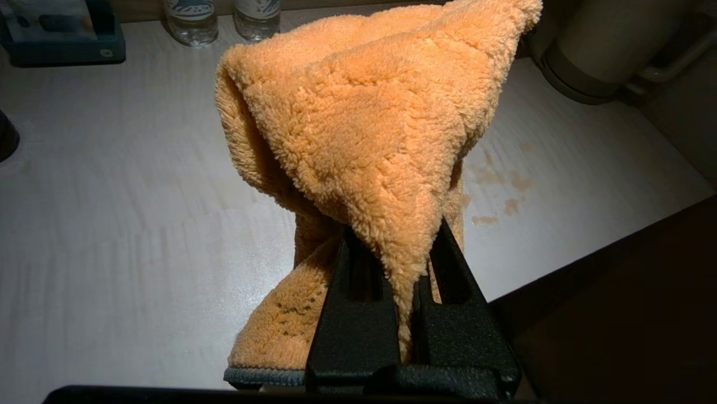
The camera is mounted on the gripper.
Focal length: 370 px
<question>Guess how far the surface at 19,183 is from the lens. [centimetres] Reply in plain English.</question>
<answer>The camera sees the surface at 19,183 at a depth of 36.6 cm.</answer>
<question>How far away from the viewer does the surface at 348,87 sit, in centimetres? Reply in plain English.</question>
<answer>The surface at 348,87 has a depth from the camera of 10.0 cm.</answer>
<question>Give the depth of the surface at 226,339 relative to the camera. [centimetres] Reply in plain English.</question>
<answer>Along the camera's viewing axis, the surface at 226,339 is 33.5 cm out.</answer>
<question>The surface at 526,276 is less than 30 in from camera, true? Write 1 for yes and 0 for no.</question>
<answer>1</answer>
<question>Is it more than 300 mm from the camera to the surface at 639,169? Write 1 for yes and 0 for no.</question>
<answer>1</answer>
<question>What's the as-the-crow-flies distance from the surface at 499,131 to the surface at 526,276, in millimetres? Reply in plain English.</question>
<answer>The estimated distance from the surface at 526,276 to the surface at 499,131 is 225 mm.</answer>
